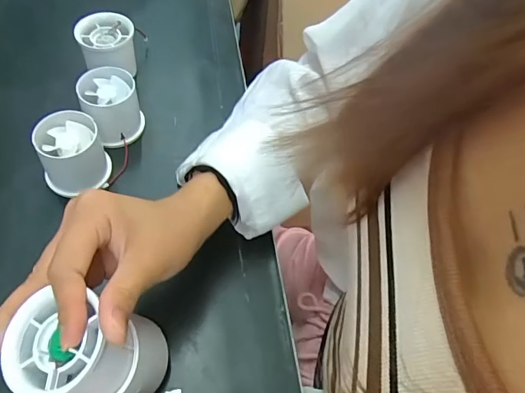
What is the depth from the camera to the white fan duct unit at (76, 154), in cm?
37.9
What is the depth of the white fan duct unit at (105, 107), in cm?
40.8
